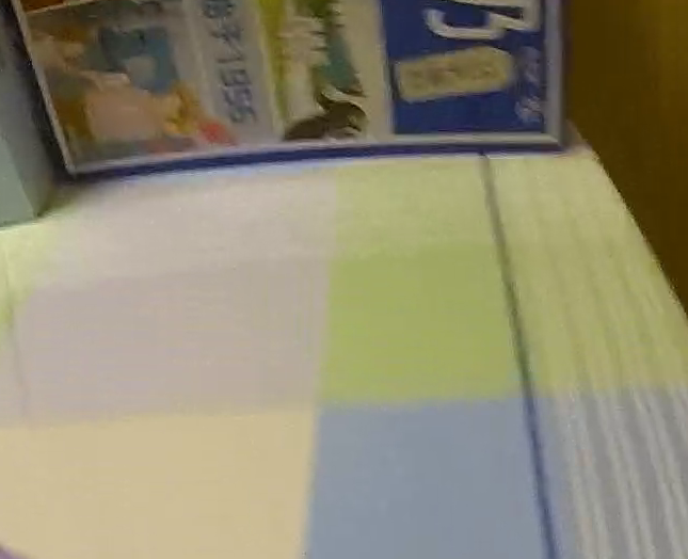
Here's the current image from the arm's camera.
Compared to the surface at 259,462, how much farther from the lens is the surface at 120,290, in cm? Just the number.

9

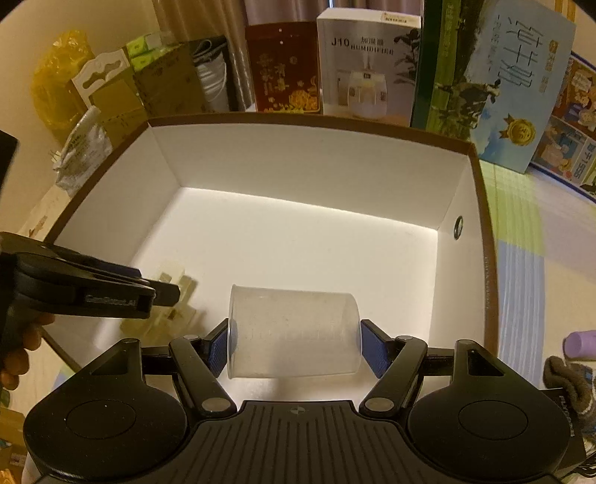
Compared to the surface at 437,146, how much farther from the lens is the surface at 232,186, in cm? Just the number.

13

